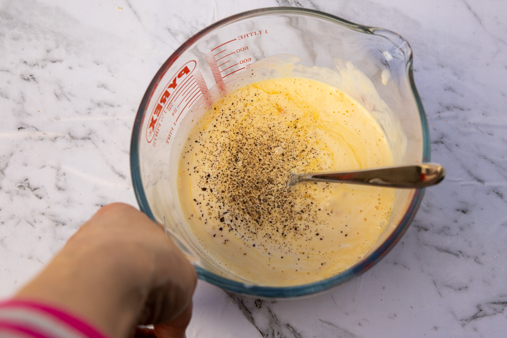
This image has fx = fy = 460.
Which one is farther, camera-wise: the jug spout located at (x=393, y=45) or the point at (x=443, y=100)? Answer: the point at (x=443, y=100)
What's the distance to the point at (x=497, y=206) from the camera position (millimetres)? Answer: 257mm
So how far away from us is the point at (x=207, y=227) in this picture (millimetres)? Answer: 248mm
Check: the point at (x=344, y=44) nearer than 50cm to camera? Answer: yes
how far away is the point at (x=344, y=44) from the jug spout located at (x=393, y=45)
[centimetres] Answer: 2.9cm
